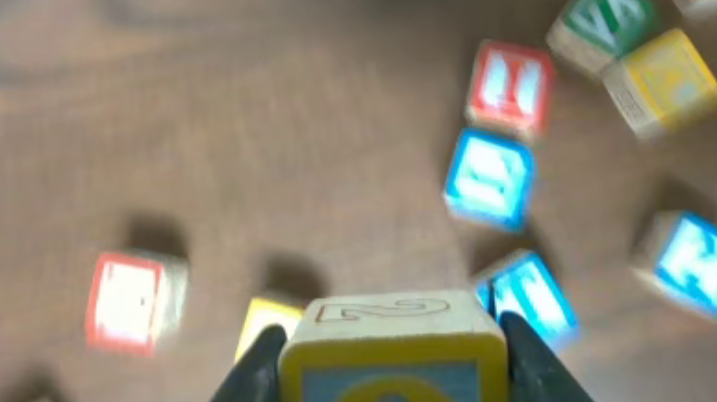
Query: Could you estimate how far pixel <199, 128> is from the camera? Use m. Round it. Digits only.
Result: 0.29
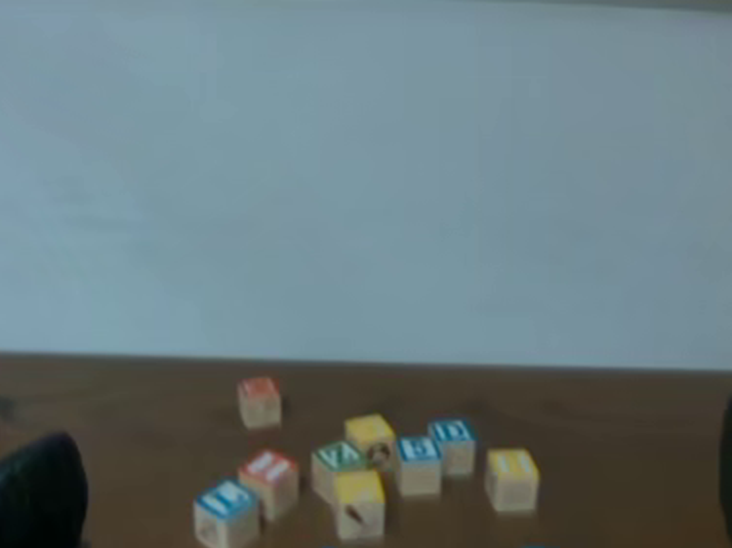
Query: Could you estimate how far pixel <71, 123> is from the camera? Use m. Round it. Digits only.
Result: 0.59
